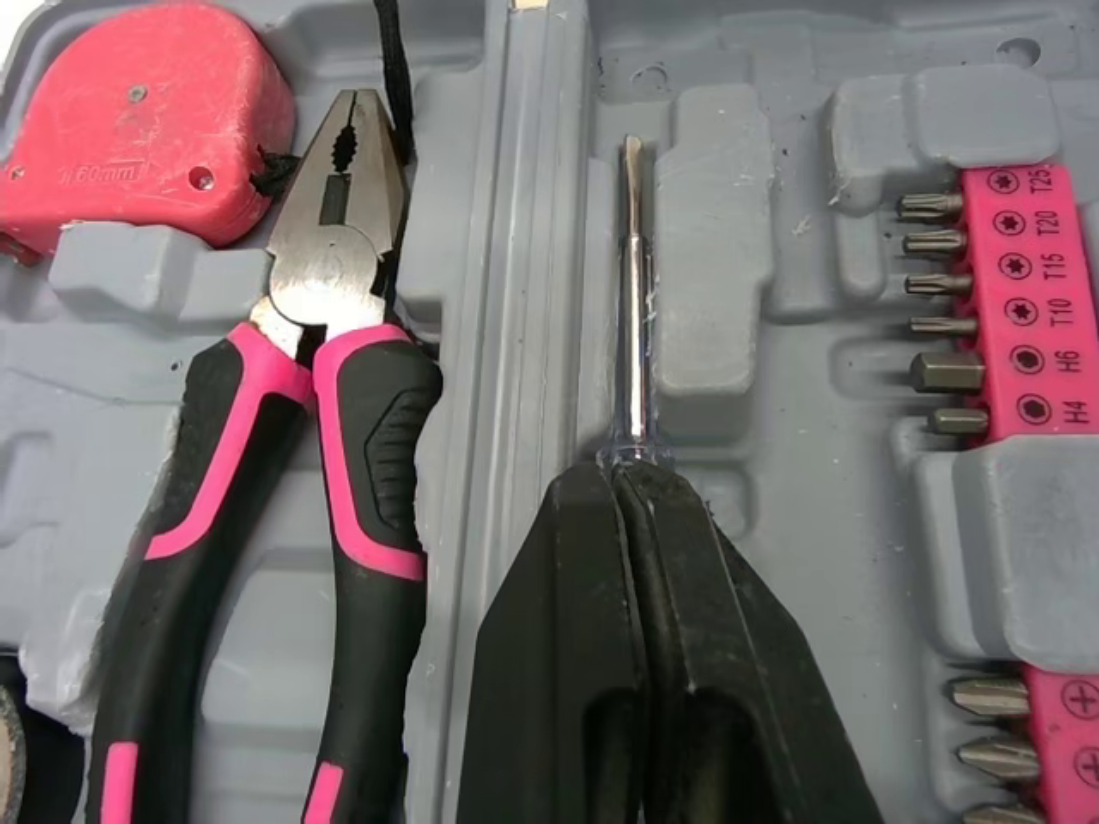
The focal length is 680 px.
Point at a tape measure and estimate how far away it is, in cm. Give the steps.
Pixel: (146, 110)
Edge pixels: (16, 139), (294, 115)
Span in the image = √((294 - 16)² + (139 - 115)²) = 279 px
Real span ≈ 5.9 cm
Distance = focal length × real span / span in the image = 680 × 5.9 / 279 = 14.4 cm
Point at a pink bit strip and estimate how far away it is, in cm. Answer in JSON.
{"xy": [1031, 308], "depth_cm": 10.2}
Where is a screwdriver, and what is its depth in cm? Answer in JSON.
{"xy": [632, 294], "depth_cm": 11.6}
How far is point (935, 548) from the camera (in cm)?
9.7
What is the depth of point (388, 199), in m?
0.129
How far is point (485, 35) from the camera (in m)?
0.137
